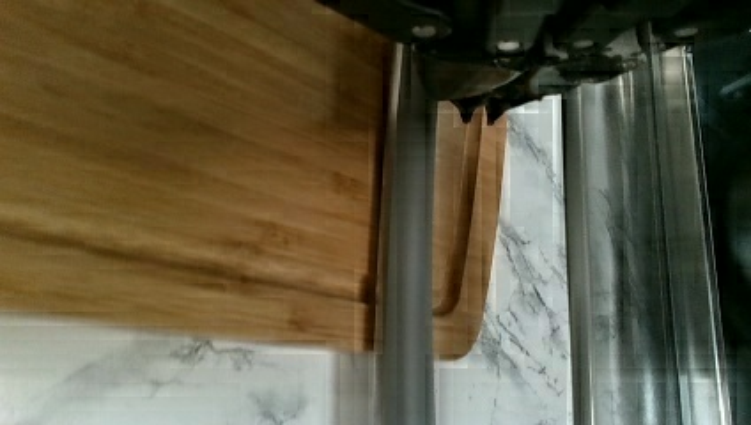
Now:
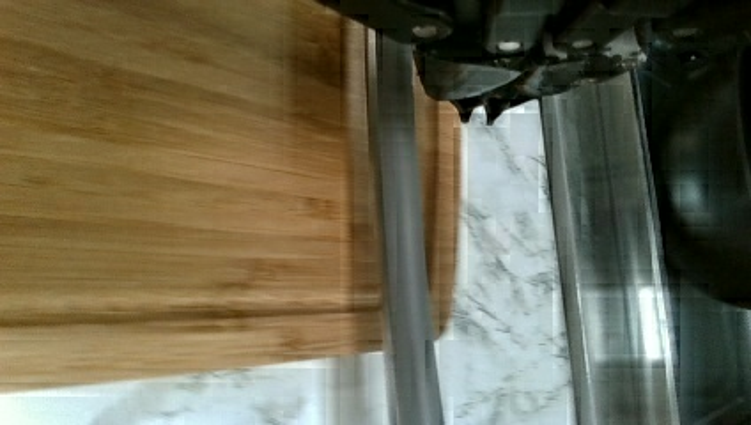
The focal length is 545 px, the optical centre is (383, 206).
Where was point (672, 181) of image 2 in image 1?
[733, 228]
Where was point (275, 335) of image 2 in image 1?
[282, 309]
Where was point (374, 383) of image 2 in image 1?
hidden
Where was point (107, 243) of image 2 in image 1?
[114, 170]
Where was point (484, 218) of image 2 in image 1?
[524, 244]
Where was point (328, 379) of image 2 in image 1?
[337, 381]
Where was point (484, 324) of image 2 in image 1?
[515, 359]
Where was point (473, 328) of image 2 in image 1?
[502, 360]
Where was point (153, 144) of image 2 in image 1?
[180, 82]
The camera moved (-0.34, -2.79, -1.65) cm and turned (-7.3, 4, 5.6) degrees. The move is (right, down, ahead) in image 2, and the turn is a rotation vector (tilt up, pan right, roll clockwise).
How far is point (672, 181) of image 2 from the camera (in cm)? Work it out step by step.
Same point in image 1: (733, 228)
Lens distortion: small
Without the rotation = (733, 228) rotated by (7.3, -4, -5.6) degrees = (681, 128)
Shift in y = 128 - 181 = -53 px
Pixels from centre = 128 - 206 = -78 px
Depth = (focal length * move down - pixels from centre * move ahead) / shift = (545 * (-2.79) - (-78) * (-1.65)) / (-53) = (-1520.55 - 128.7) / (-53) = -1649.25 / (-53) = 31.1 cm
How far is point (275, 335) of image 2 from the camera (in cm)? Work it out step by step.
Same point in image 1: (282, 309)
Lens distortion: small
Without the rotation = (282, 309) rotated by (7.3, -4, -5.6) degrees = (251, 251)
Shift in y = 251 - 335 = -84 px
Pixels from centre = 251 - 206 = 45 px
Depth = (focal length * move down - pixels from centre * move ahead) / shift = (545 * (-2.79) - 45 * (-1.65)) / (-84) = (-1520.55 - (-74.25)) / (-84) = -1446.3 / (-84) = 17.2 cm
